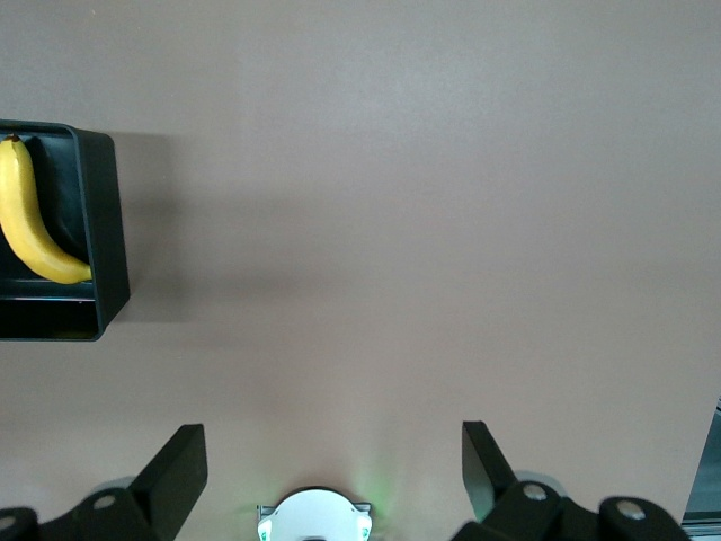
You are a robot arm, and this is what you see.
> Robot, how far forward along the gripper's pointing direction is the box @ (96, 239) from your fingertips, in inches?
The forward distance from the fingertips along the gripper's pointing direction to the box @ (96, 239) is 13.3 in.
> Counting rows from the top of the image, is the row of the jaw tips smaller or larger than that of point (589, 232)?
The row number is larger for the jaw tips.
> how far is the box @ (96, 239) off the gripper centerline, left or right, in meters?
The side offset from the fingertips to the box @ (96, 239) works out to 0.288 m left.
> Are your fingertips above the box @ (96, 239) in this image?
No.
